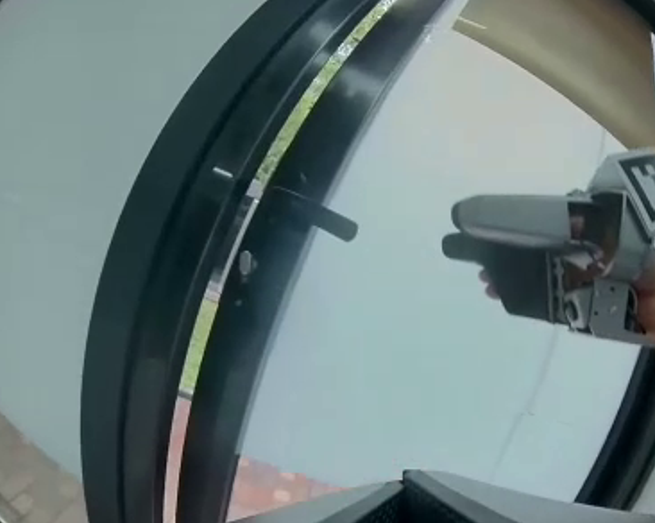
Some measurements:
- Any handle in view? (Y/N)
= Y
